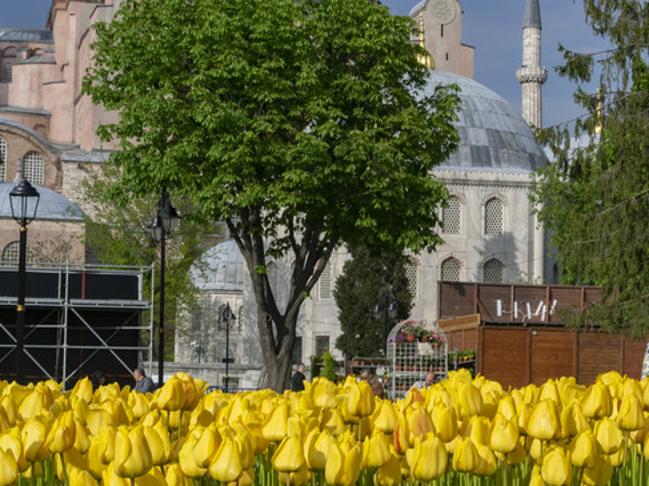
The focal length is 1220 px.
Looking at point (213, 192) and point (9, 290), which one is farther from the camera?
point (9, 290)

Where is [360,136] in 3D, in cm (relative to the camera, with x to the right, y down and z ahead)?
(75, -220, 2536)

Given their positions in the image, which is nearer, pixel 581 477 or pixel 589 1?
pixel 581 477

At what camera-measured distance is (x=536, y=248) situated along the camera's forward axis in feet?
215

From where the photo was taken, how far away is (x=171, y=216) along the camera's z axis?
22504 mm

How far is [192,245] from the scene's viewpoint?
60248 mm

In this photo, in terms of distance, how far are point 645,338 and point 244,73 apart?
10507 millimetres

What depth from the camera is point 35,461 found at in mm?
3398

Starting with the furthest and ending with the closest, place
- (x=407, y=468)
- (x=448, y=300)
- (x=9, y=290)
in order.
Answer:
(x=448, y=300)
(x=9, y=290)
(x=407, y=468)

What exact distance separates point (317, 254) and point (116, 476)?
2361cm

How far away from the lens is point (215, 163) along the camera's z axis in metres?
26.1

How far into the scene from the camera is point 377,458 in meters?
2.90

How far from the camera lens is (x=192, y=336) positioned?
60.8m

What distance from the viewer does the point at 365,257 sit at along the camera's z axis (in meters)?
53.3

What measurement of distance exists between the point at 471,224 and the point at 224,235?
13.7m

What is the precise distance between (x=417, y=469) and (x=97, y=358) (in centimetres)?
3515

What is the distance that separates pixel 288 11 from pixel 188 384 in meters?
22.4

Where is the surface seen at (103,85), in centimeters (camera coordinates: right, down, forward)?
(-483, -346, 2752)

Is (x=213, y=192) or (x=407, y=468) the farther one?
(x=213, y=192)

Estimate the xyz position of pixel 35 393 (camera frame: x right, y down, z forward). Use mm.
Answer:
(-916, 480, 4001)

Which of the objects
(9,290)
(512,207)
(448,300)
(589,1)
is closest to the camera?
(589,1)

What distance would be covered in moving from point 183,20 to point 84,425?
23.2 meters

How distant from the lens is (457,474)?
3.60 metres
